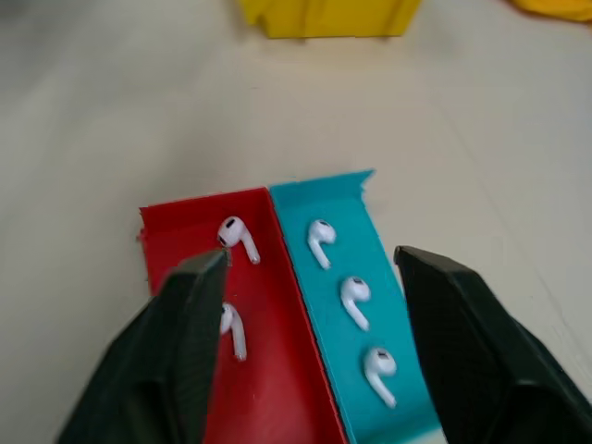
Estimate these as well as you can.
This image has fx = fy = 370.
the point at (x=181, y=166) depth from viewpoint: 0.250 meters
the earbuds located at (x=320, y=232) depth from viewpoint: 0.240 meters
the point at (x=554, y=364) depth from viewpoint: 0.061 meters
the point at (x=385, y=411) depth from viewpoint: 0.205 meters
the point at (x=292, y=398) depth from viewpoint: 0.201 meters
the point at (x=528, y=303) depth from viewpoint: 0.265 meters
